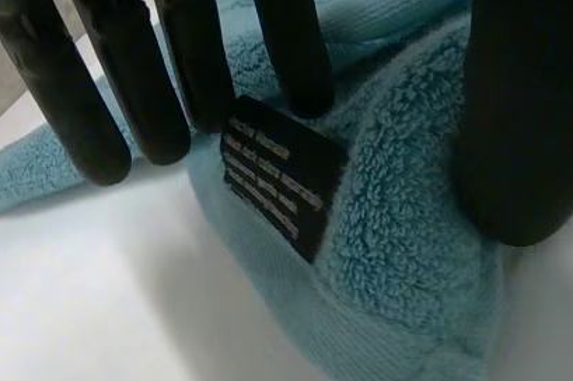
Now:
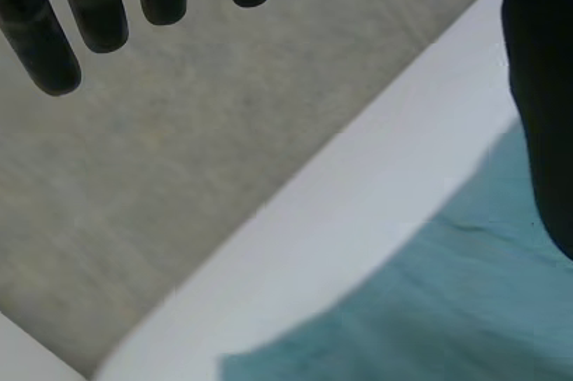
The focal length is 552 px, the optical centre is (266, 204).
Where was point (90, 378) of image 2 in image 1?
out of view
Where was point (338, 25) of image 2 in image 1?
out of view
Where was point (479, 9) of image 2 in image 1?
out of view
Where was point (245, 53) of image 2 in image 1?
out of view
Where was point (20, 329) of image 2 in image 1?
out of view
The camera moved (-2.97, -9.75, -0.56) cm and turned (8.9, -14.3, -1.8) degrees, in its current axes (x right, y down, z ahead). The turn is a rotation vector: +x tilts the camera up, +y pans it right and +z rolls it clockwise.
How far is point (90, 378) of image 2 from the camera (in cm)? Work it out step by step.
In image 1: out of view, so can't triangulate
Depth by eye ≈ 63.0 cm
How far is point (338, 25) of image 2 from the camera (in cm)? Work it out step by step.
In image 1: out of view, so can't triangulate
Depth by eye ≈ 63.0 cm
